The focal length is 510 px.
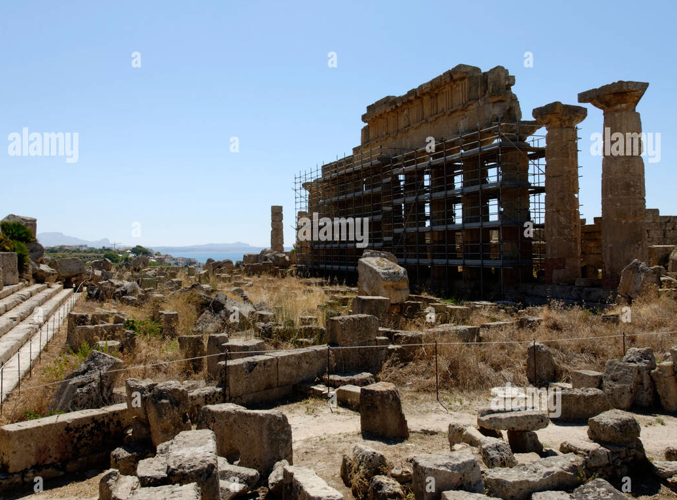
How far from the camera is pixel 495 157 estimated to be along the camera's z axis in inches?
714

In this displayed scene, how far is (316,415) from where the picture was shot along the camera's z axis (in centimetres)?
635

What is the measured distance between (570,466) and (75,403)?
16.4 ft

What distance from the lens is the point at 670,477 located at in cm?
444

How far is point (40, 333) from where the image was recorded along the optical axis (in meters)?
10.3

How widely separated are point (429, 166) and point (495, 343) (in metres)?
12.6

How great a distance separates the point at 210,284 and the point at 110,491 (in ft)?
48.7

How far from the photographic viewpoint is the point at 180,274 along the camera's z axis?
2314 centimetres

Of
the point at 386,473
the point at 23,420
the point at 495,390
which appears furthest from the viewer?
the point at 495,390

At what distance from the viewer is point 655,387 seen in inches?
263

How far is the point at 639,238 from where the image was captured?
1335 cm

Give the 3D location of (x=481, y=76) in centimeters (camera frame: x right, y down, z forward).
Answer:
(515, -625, 1858)

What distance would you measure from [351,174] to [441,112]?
6.87 metres

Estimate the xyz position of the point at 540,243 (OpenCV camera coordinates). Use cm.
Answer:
(728, -23, 1848)

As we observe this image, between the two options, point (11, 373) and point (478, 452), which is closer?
point (478, 452)

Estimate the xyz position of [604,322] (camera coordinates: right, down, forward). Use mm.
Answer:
(5064, 1382, 9713)

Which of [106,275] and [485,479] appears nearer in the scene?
[485,479]

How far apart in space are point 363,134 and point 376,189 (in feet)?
15.1

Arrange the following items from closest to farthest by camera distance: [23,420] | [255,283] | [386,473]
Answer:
[386,473] → [23,420] → [255,283]

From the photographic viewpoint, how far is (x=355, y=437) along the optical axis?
18.0 feet

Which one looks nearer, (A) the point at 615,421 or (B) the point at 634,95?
(A) the point at 615,421

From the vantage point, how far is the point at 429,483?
3.66 m

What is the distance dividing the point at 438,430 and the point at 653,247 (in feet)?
45.0
